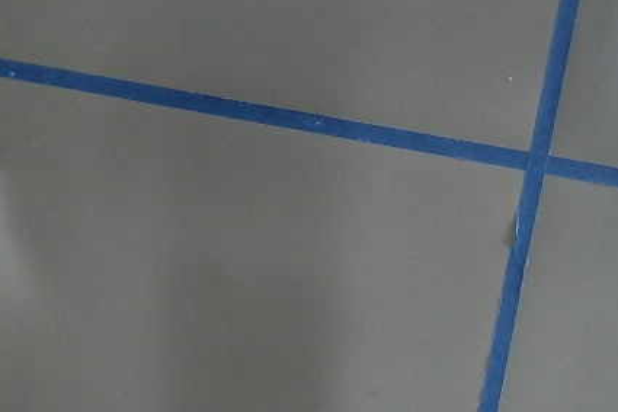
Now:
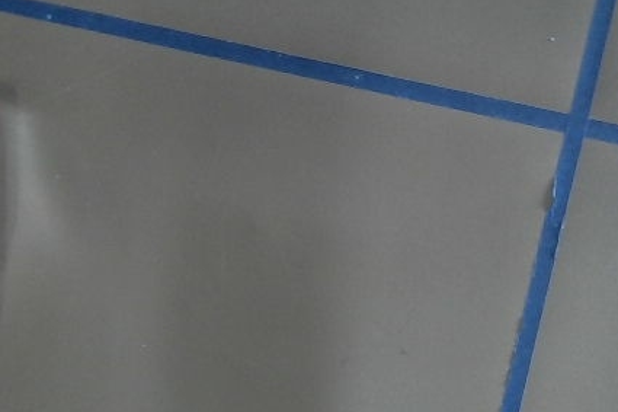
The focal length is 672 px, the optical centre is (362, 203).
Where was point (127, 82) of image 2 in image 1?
[91, 135]
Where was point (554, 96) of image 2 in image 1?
[514, 135]
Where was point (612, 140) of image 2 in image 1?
[573, 176]
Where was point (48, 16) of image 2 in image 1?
[11, 73]
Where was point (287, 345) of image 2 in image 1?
[259, 390]
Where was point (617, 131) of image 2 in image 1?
[577, 167]
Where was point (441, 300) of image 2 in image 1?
[410, 340]
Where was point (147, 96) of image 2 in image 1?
[112, 149]
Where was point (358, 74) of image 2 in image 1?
[319, 120]
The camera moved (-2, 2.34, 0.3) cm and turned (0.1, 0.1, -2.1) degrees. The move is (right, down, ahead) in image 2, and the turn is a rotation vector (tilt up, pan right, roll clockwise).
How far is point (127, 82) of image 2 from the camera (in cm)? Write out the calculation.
In image 1: (91, 135)
Lens distortion: small
Corrected for the turn = (91, 135) rotated by (-0.1, -0.1, 2.1) degrees = (92, 126)
Parallax in y = 126 - 82 = 44 px
Pixels from centre = 126 - 203 = -77 px
Depth = (focal length * move down - pixels from centre * move ahead) / parallax = (672 * 2.34 - (-77) * 0.3) / 44 = (1572.48 - (-23.1)) / 44 = 1595.58 / 44 = 36.3 cm
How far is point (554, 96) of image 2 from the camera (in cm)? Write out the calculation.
In image 1: (514, 135)
Lens distortion: small
Corrected for the turn = (514, 135) rotated by (-0.1, -0.1, 2.1) degrees = (515, 142)
Parallax in y = 142 - 96 = 46 px
Pixels from centre = 142 - 203 = -61 px
Depth = (focal length * move down - pixels from centre * move ahead) / parallax = (672 * 2.34 - (-61) * 0.3) / 46 = (1572.48 - (-18.3)) / 46 = 1590.78 / 46 = 34.6 cm
